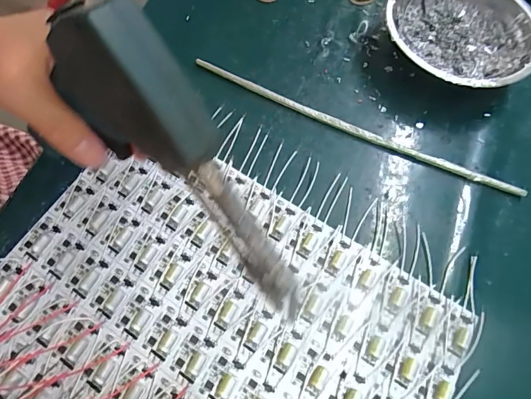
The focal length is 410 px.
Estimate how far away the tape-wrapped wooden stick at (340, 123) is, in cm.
33.6
